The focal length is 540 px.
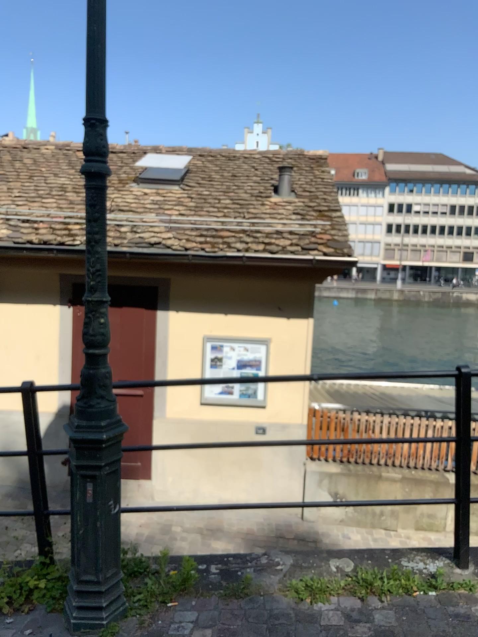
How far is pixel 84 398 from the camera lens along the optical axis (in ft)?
7.05

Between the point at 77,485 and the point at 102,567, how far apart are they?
15.0 inches

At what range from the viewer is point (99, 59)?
6.15 feet

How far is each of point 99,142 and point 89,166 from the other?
10 centimetres

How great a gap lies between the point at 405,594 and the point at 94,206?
6.94 feet

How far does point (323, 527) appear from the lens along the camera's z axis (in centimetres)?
289

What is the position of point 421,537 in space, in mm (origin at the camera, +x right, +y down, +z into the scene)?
(926, 1132, 2758)

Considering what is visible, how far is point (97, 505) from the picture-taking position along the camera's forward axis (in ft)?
7.21

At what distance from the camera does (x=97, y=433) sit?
216cm

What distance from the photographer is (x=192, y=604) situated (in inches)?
93.6

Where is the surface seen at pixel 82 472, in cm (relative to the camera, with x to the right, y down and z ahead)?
(-63, 63, 216)

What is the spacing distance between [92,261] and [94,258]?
0.04 ft

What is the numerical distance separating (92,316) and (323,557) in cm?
164

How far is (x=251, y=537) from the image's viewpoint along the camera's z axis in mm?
2844

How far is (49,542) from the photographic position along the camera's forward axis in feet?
8.68

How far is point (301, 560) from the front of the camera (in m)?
2.64

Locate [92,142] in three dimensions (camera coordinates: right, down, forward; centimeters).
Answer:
(-56, -66, 203)
